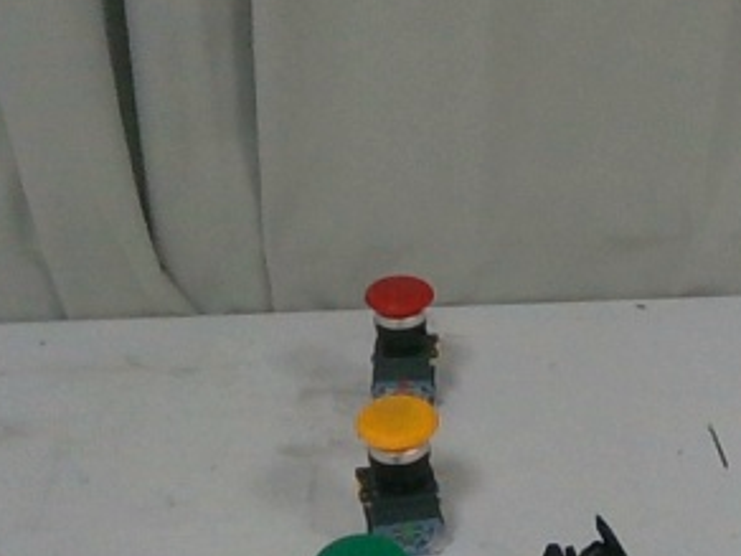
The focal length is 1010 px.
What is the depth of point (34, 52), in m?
0.54
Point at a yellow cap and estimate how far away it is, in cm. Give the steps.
Location: (394, 425)
Edges: (356, 422), (437, 422)
Size in pixels = 437 - 356 = 81 px
Physical size ~ 3.6 cm
Distance from the camera = focal length * physical size / size in pixels = 1010 * 3.6 / 81 = 44.9 cm
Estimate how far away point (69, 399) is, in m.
0.60
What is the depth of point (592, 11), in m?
0.56
